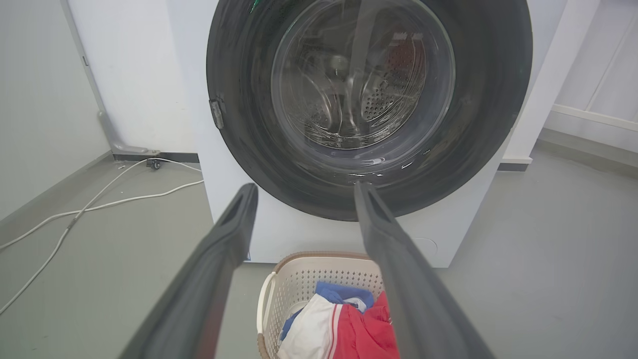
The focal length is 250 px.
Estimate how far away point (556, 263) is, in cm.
70.2
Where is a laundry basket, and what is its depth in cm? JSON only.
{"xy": [342, 268], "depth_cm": 54.4}
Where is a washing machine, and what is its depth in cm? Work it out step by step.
Pixel: (349, 91)
Endpoints: (195, 133), (509, 133)
Size in pixels = 509 - 195 = 314 px
Physical size ~ 53.8 cm
Distance from the camera = focal length * physical size / size in pixels = 250 * 53.8 / 314 = 42.8 cm
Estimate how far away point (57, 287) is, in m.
0.597
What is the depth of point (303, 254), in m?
0.524
